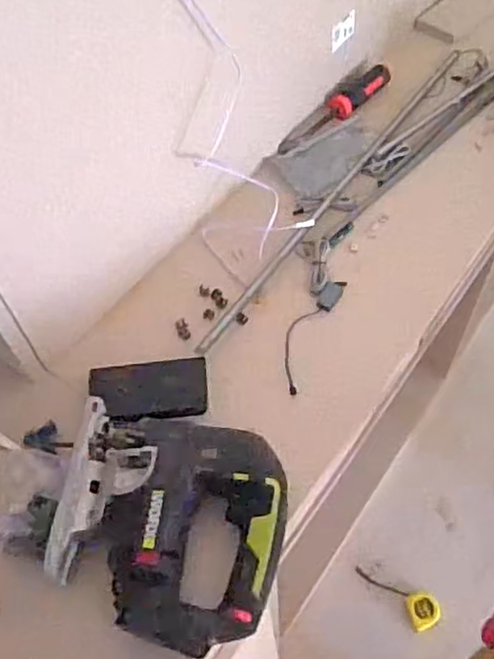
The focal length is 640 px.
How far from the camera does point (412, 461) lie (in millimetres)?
1565

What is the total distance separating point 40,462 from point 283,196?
46.6 centimetres

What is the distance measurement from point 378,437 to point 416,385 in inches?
6.42

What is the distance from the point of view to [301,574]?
1530 mm

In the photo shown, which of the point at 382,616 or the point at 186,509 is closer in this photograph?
the point at 186,509

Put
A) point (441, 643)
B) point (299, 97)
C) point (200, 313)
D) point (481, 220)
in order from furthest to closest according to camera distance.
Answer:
point (441, 643)
point (299, 97)
point (481, 220)
point (200, 313)

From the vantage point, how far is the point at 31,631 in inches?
27.64

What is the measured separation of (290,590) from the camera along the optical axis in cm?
153.2

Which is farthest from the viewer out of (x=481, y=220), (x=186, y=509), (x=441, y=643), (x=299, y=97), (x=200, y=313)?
(x=441, y=643)

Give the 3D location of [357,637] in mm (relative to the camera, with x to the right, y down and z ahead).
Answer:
(254, 701, 1464)

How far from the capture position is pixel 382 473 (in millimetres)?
1552

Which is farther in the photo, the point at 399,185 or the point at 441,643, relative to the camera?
the point at 441,643

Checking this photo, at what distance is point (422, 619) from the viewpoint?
139.6 centimetres

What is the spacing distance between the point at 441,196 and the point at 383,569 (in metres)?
0.953

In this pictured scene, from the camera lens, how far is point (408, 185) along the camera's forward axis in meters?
0.917

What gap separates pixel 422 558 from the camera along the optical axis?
1504 millimetres

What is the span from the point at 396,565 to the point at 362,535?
0.105 m

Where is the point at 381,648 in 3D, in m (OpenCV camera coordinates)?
(0.306, 0.719, 1.448)

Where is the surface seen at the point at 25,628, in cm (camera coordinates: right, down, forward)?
(-22.9, 31.2, 70.1)

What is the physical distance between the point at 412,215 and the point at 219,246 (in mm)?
274

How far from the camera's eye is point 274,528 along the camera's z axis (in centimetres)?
59.8

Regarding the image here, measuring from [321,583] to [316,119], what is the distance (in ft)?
3.487
